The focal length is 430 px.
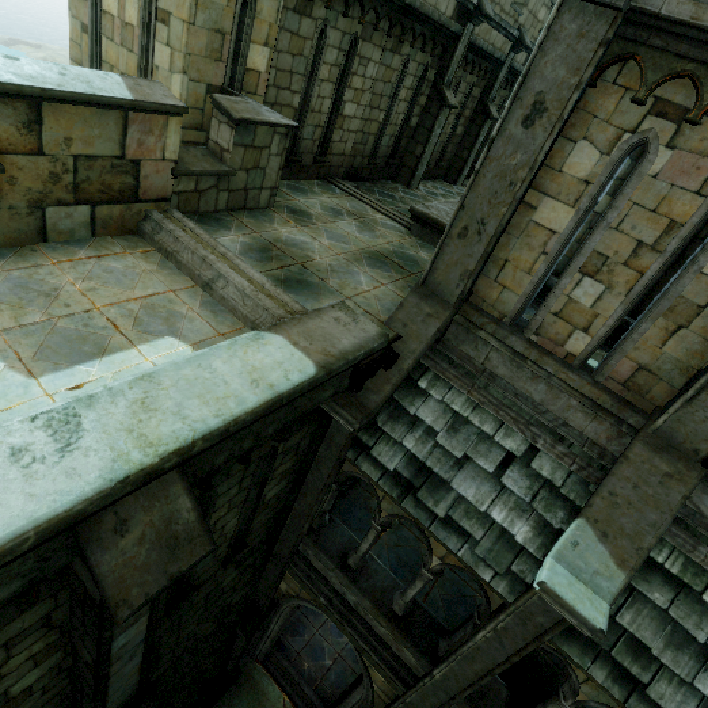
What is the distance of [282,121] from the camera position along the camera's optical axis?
691 centimetres

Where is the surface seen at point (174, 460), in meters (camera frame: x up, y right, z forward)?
(-0.74, -1.26, 3.03)

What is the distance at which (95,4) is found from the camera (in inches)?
281

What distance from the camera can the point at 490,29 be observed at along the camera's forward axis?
1186cm

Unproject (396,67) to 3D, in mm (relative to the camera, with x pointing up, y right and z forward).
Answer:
(6858, 1013, 10134)

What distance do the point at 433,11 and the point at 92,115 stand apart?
8.43m

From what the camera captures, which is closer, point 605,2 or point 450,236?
point 605,2

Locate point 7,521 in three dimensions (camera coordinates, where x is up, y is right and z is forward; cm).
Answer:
(-90, -187, 232)

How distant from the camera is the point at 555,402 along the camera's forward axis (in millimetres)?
5755

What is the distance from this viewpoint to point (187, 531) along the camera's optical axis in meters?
3.19

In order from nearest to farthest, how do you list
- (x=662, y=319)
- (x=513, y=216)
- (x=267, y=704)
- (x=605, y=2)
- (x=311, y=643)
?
(x=605, y=2)
(x=662, y=319)
(x=513, y=216)
(x=267, y=704)
(x=311, y=643)

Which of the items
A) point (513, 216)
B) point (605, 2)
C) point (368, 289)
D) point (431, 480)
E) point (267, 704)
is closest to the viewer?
point (605, 2)

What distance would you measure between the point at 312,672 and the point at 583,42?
13932mm

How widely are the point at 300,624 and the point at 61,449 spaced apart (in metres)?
11.9

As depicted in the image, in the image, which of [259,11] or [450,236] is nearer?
[450,236]

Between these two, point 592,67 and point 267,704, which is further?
point 267,704

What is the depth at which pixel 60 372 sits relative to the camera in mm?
3894

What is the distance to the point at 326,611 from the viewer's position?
7.87 meters

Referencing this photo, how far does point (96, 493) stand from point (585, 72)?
5541 millimetres

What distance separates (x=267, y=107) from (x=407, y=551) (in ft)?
29.5

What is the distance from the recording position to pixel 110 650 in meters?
3.92

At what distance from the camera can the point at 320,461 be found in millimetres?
6658

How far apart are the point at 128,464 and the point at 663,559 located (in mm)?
5800
